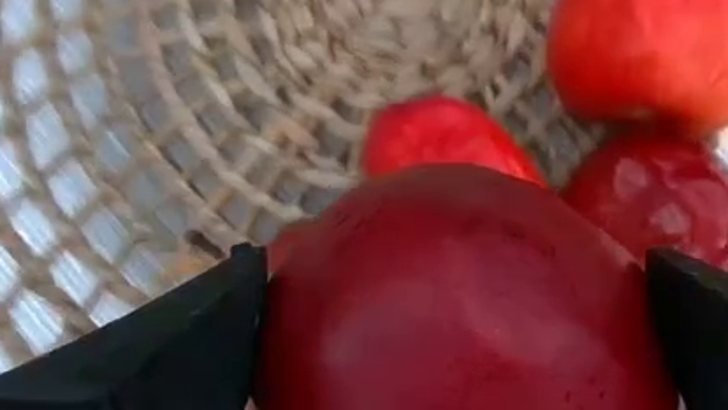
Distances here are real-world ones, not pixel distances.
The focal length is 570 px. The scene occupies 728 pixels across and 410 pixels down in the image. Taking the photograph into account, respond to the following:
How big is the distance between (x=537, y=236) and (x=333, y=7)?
0.172m

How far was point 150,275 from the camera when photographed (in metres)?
0.232

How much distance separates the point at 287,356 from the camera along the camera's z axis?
3.63 inches

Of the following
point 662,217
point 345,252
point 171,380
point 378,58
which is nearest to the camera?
point 171,380

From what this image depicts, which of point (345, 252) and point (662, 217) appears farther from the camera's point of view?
point (662, 217)

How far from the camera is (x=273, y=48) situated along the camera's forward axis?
239 mm

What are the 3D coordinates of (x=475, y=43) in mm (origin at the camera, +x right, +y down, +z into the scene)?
(46, -66, 226)

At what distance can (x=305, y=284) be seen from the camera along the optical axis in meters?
0.095

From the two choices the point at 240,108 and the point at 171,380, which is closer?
the point at 171,380

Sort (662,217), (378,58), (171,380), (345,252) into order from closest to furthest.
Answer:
(171,380), (345,252), (662,217), (378,58)

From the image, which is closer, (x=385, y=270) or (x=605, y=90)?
(x=385, y=270)

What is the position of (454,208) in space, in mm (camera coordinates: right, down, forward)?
(15, 0, 93)

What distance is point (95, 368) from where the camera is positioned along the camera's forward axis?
0.213ft

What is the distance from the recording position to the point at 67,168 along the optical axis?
0.229 metres

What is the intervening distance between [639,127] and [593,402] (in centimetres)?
13.4

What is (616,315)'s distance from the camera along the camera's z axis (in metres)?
0.088

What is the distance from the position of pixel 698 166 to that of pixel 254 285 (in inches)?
5.84

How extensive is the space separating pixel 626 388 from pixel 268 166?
0.611 feet

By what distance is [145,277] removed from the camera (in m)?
0.231

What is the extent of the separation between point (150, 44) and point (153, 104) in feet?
0.082

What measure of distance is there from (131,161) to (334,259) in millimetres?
180

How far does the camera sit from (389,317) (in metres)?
0.084

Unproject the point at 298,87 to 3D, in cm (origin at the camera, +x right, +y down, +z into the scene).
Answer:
(-2.7, -5.0, 24.0)
